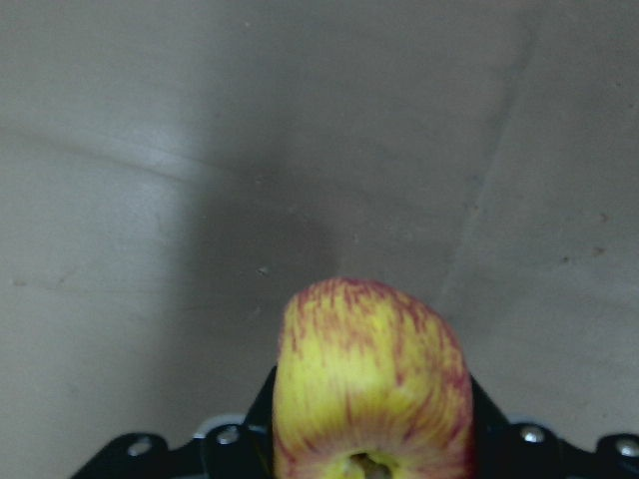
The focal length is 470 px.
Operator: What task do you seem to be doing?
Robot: Grasping an apple
Operator: I need the depth offset of the point at x=198, y=393 relative to the point at x=571, y=38, please. Reply in plain English.
Robot: Seen from the camera, the point at x=198, y=393 lies further off than the point at x=571, y=38 by about 5.0 centimetres.
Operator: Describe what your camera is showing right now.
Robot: I see a red and yellow fruit that looks like an apple between the black fingers of my gripper at the bottom of the view. Behind it is a plain grayish surface with faint lines, a few small specks and a soft shadow.
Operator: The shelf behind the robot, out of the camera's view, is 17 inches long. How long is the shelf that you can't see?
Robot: The shelf is 17 inches long.
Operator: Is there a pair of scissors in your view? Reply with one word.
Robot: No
Operator: Which is closest to the camera between the apple at pixel x=368, y=378 and the point at x=290, y=64? Reply in plain English.
Robot: Of the apple at pixel x=368, y=378 and the point at x=290, y=64, the lower depth value goes to the apple at pixel x=368, y=378.
Operator: Say whether the point at x=274, y=200 is located less than 40 centimetres from the camera that shot this. Reply YES or NO.
Robot: YES.
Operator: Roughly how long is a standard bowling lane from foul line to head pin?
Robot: About 60 feet
